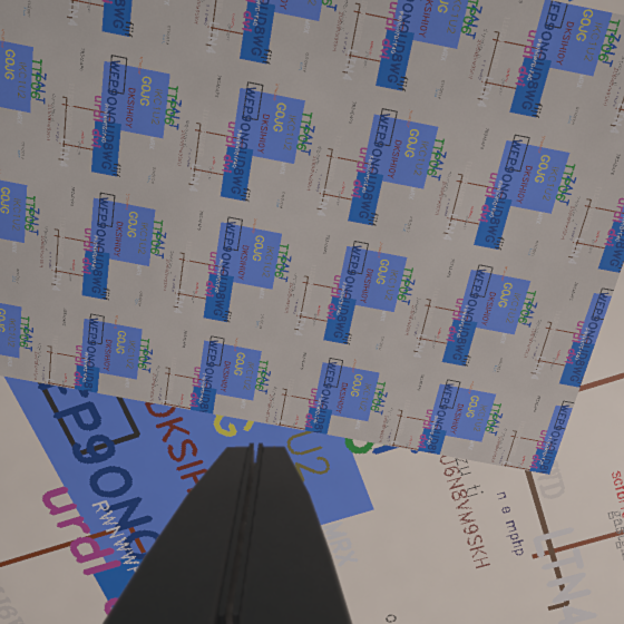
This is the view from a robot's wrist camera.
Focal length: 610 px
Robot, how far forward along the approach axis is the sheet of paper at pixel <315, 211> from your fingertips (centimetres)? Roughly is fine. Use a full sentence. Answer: The axial distance from the jaws to the sheet of paper at pixel <315, 211> is 18 cm.
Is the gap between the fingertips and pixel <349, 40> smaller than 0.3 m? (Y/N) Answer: Y
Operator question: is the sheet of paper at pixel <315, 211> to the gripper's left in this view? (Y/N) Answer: N
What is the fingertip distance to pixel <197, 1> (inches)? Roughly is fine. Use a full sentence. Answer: The gap between the jaw tips and pixel <197, 1> is about 8 in.
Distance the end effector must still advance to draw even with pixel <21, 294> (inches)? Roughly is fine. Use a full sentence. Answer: In the gripper's forward direction, the gap from the tips to pixel <21, 294> measures 7 in.
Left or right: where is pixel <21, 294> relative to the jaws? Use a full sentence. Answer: Horizontally, pixel <21, 294> is offset from the gripper to the left.
